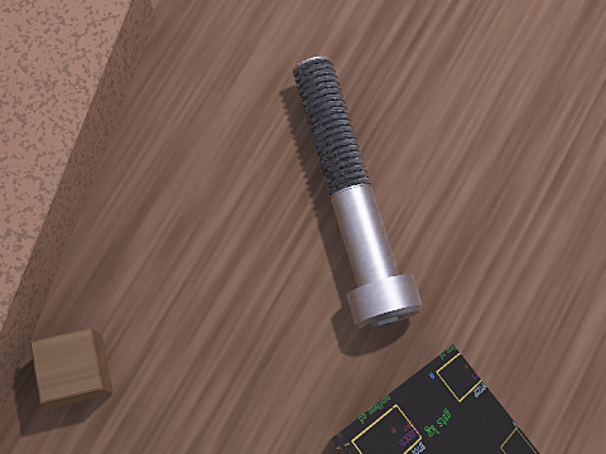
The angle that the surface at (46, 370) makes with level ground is 0 deg.
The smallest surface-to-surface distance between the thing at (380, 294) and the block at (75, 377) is 11 cm.
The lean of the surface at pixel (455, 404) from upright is 36 deg.
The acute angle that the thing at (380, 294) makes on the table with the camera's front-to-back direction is 18 deg.
